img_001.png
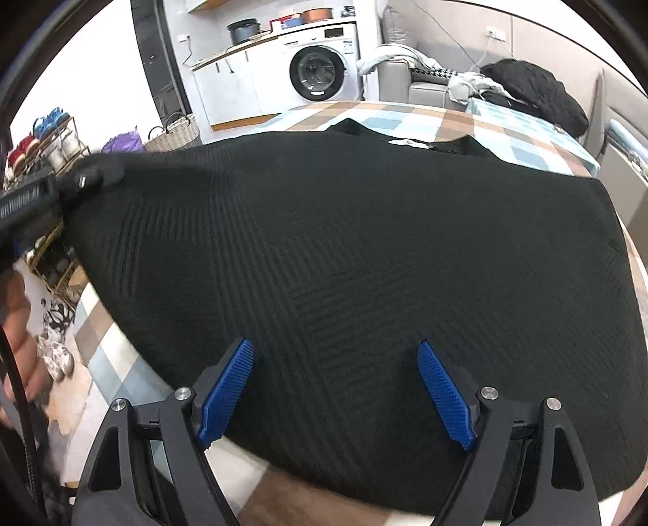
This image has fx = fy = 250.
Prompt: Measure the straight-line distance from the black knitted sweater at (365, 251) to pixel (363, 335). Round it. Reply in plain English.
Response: 0.06m or so.

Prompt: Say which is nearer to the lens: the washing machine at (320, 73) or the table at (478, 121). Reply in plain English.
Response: The table.

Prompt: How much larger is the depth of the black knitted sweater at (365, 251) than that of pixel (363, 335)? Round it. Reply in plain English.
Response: 0.03m more distance.

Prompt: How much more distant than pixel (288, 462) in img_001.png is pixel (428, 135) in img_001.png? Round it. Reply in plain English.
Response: Pixel (428, 135) in img_001.png sits 0.21m further back.

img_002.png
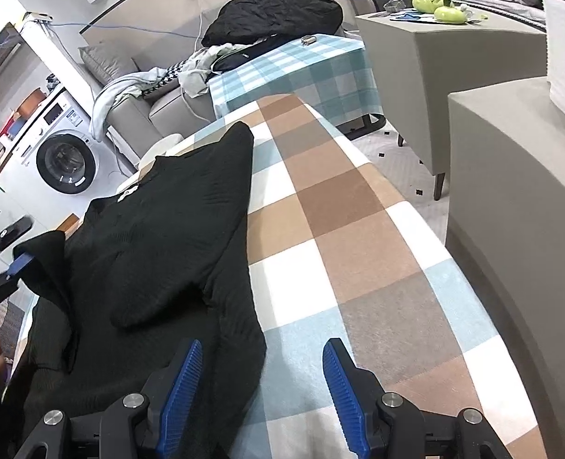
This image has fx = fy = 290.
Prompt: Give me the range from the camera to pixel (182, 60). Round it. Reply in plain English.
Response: Close to 1.86m.

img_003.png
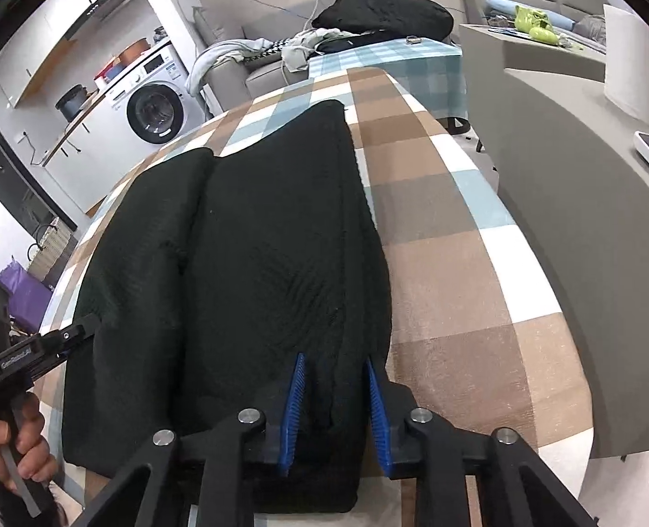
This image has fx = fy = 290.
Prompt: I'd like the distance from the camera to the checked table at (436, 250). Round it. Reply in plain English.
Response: Roughly 0.15m.

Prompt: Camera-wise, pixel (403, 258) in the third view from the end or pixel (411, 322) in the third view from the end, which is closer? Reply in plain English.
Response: It's pixel (411, 322) in the third view from the end.

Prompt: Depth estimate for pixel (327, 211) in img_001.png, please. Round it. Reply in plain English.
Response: Roughly 0.18m.

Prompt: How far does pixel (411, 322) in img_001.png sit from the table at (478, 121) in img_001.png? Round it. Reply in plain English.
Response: Best guess: 0.48m.

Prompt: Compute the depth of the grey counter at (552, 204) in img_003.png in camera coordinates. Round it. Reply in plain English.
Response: About 0.25m.

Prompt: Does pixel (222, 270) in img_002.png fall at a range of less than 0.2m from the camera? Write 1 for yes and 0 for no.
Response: 0

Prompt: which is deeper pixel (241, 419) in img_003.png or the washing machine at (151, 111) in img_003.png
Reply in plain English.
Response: I'd go with the washing machine at (151, 111) in img_003.png.

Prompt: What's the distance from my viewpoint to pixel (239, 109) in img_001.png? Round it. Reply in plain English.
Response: It's about 2.05m away.

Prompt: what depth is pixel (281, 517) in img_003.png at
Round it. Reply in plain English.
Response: Depth: 0.09m.

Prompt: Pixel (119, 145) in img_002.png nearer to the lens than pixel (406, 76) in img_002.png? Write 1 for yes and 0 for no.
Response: 0

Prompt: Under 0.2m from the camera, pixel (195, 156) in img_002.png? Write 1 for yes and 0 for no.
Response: 0

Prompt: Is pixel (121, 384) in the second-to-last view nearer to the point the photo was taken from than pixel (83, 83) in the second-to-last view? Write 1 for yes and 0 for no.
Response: 1

